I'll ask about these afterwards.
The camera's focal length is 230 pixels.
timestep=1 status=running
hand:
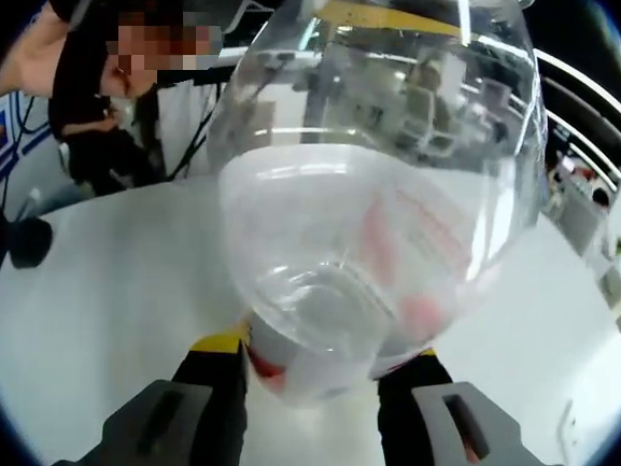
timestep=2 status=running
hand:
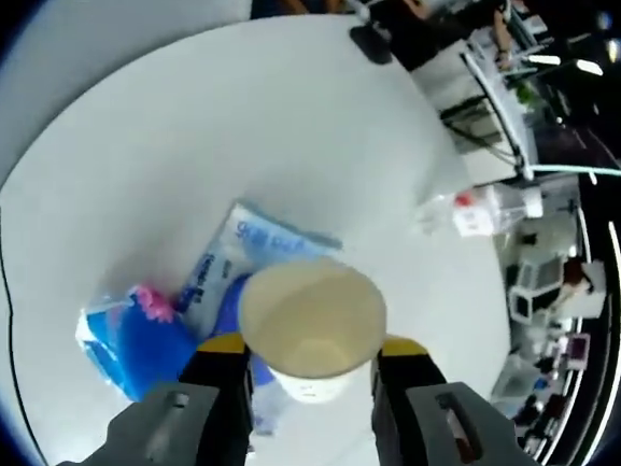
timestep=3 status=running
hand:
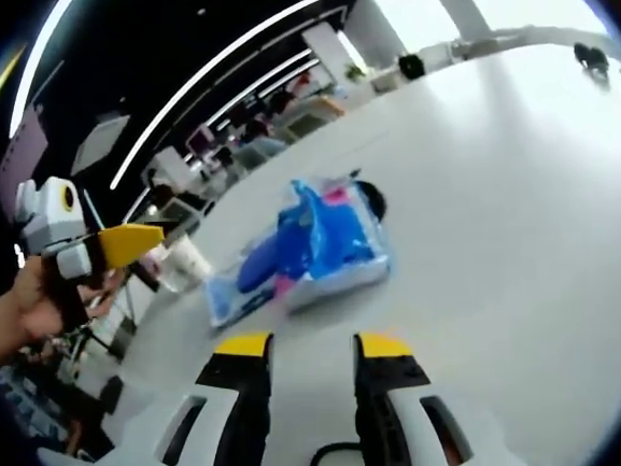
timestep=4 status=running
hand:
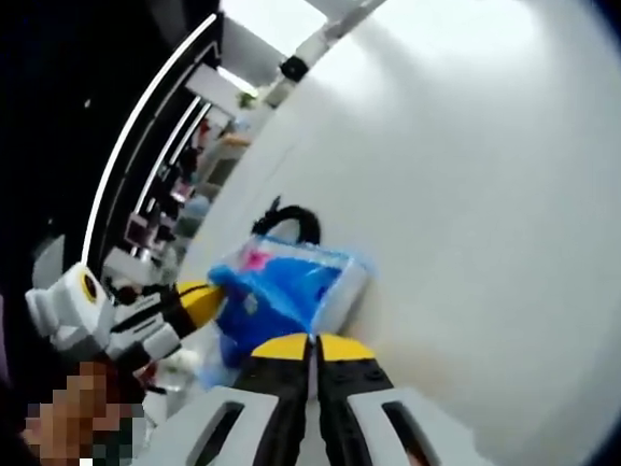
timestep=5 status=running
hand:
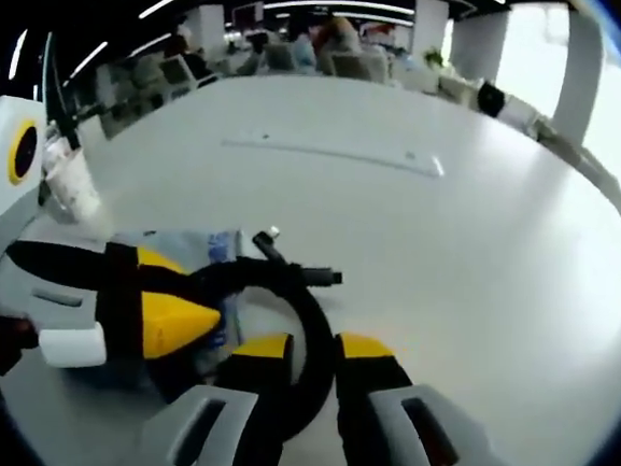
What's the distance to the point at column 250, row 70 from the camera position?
Around 204.6 cm.

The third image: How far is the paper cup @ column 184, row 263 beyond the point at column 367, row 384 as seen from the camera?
Around 30.1 cm.

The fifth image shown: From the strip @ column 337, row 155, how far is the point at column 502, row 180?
Around 26.5 cm.

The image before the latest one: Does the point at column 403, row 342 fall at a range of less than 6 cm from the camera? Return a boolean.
False

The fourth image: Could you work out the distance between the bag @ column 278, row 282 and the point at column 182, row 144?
Around 589.4 cm.

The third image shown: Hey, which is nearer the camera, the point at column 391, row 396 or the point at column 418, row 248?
The point at column 391, row 396.

